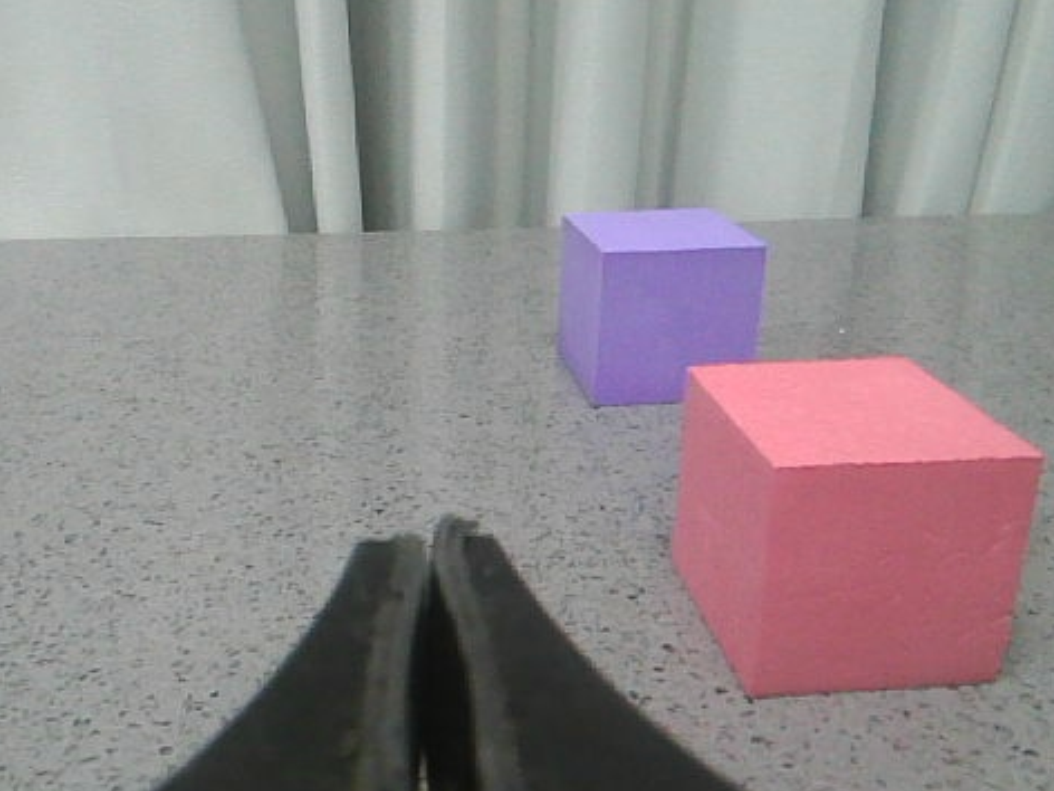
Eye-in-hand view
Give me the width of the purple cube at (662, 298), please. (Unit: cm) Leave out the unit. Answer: 8.1
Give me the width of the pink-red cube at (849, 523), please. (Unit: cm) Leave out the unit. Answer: 8.5
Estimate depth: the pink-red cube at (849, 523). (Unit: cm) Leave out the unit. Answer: 23.8
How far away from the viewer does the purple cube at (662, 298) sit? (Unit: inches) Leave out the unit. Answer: 15.5
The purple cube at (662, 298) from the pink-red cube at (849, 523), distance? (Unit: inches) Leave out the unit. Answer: 6.5
